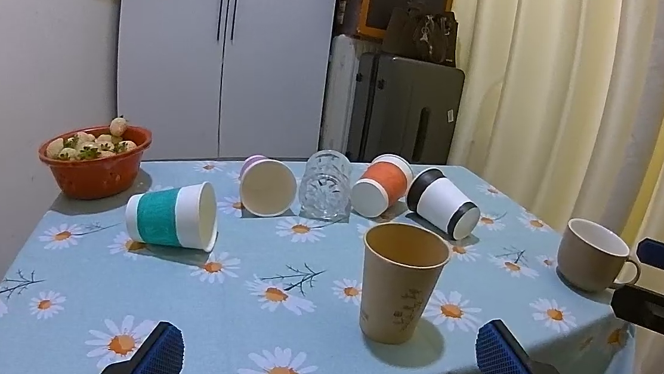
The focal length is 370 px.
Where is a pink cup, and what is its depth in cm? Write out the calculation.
Position in the image: (266, 186)
Opposite edges: (268, 158), (268, 217)
Span in pixels = 217 - 158 = 59 px
Real span: about 7.8 cm
Distance from the camera = focal length * real span / span in pixels = 370 * 7.8 / 59 = 48.9 cm
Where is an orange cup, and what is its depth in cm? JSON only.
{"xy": [382, 185], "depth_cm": 50.0}
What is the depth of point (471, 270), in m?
0.43
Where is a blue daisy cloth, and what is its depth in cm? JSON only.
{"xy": [188, 302], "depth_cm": 31.6}
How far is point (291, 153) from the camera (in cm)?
187.0
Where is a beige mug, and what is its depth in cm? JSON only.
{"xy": [595, 255], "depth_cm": 36.9}
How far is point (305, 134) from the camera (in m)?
1.84
